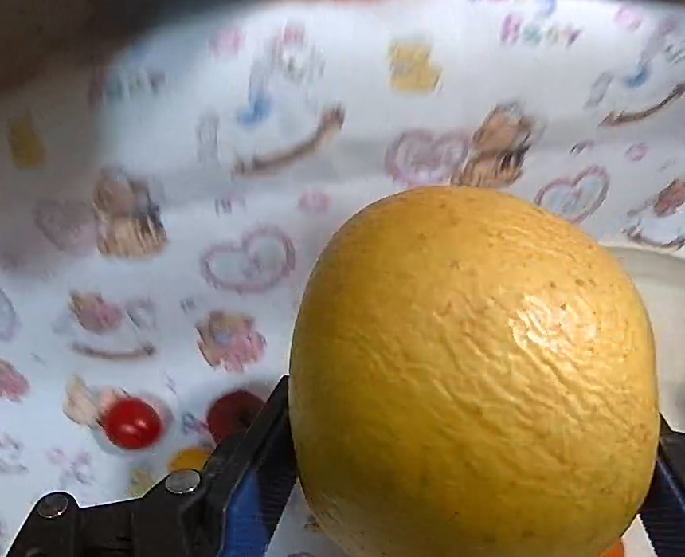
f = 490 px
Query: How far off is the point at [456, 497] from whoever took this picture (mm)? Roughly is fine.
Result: 67 millimeters
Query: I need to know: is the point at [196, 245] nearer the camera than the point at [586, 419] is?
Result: no
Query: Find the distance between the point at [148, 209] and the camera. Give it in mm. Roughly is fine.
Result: 158 millimeters
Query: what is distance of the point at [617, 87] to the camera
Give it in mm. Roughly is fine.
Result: 144 millimeters
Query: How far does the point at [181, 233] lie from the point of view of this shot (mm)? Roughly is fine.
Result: 167 millimeters
